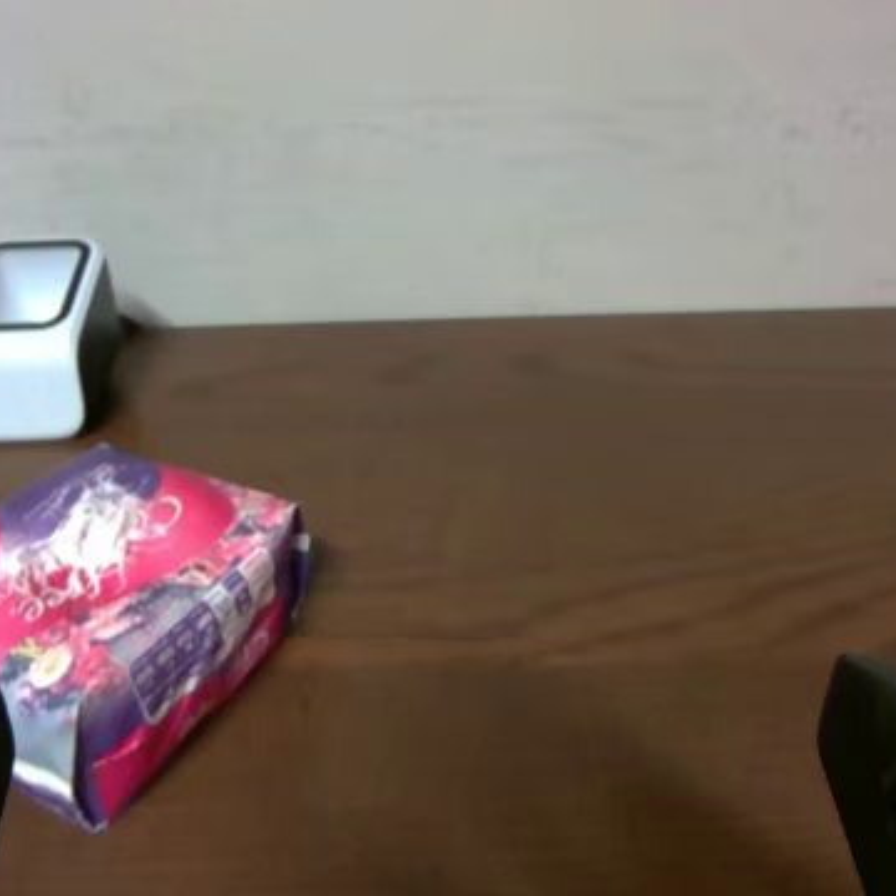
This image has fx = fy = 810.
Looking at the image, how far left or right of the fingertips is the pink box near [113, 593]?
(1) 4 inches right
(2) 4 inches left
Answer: (2) 4 inches left
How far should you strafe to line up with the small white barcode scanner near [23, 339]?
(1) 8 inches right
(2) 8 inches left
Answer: (2) 8 inches left
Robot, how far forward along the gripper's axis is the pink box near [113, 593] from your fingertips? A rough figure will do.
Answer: 6 inches
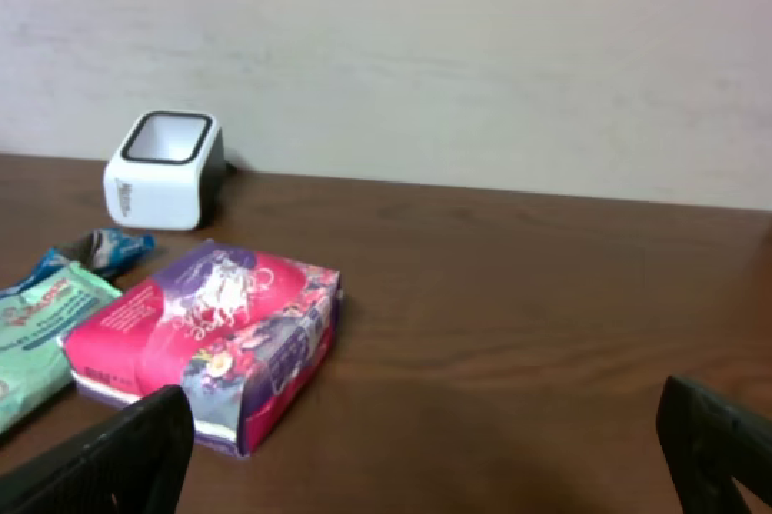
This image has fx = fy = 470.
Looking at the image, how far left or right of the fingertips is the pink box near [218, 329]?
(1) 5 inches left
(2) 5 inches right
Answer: (1) 5 inches left
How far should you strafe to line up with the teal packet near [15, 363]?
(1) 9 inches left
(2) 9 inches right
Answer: (1) 9 inches left
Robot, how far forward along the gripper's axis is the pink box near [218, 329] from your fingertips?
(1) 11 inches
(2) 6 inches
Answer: (2) 6 inches
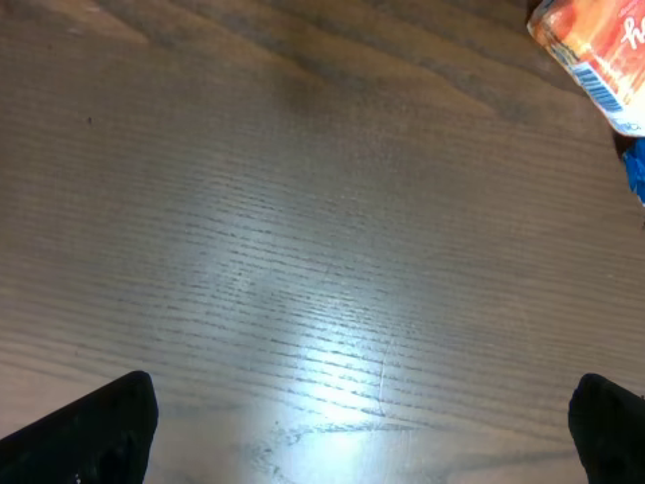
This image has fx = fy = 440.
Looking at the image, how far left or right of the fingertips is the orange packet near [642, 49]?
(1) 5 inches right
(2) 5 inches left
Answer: (1) 5 inches right
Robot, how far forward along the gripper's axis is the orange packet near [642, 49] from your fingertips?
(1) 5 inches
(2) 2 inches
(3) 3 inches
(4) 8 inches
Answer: (1) 5 inches
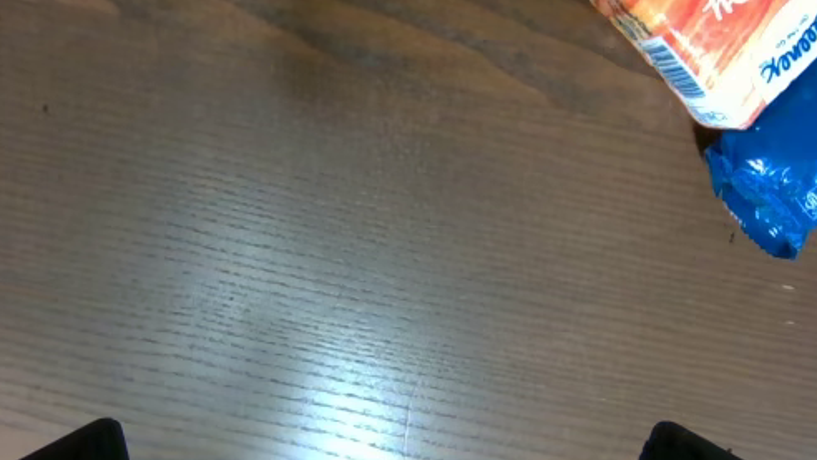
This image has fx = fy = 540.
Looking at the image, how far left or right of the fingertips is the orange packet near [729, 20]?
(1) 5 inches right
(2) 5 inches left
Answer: (1) 5 inches right
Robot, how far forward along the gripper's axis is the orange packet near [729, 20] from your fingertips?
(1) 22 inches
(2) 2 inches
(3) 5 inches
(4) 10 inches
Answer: (3) 5 inches
